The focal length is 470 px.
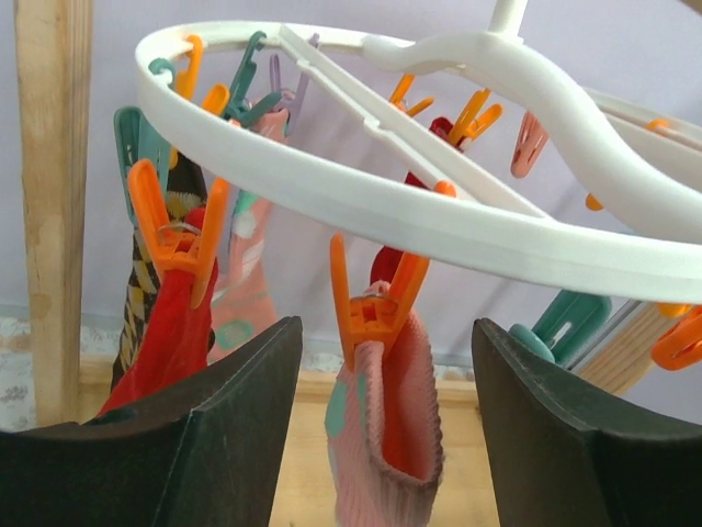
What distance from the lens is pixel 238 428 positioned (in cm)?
9.2

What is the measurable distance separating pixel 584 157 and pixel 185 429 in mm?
178

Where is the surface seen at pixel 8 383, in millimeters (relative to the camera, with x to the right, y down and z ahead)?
(-350, 124, 512)

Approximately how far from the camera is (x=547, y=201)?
2.012 ft

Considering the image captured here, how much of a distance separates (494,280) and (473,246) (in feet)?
1.993

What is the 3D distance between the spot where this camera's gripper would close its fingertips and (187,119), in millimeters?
90

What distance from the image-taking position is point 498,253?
4.66 inches

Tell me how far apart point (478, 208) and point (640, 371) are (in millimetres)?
458

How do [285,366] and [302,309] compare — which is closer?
[285,366]

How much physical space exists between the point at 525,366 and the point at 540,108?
0.150 metres

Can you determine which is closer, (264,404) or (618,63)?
(264,404)

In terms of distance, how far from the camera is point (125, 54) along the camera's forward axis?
0.421 m

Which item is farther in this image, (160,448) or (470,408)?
(470,408)

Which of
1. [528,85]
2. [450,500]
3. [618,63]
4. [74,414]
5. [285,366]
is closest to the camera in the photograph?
[285,366]

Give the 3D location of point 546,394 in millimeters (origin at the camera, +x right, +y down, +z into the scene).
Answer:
(36, 24, 84)

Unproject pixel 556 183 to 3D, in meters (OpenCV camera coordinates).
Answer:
(0.269, -0.104, 0.594)

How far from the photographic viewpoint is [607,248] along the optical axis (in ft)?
0.376

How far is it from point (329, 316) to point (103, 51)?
414 mm

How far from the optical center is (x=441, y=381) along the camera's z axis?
0.682 meters

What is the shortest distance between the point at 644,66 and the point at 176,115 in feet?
1.855

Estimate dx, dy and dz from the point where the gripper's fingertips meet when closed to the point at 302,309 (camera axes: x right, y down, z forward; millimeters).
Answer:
(-79, 44, 521)

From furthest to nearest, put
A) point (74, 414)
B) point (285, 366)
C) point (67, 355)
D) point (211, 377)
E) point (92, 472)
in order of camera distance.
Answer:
point (74, 414) > point (67, 355) > point (285, 366) > point (211, 377) > point (92, 472)

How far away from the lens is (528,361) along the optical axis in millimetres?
101

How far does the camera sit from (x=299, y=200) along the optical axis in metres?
0.131

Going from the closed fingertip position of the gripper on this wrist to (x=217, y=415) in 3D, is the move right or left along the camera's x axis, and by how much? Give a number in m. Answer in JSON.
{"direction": "left", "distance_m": 0.034}

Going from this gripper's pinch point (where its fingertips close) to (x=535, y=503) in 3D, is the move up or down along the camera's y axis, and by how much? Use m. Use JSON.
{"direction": "down", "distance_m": 0.025}

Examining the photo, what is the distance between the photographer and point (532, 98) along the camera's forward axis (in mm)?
211
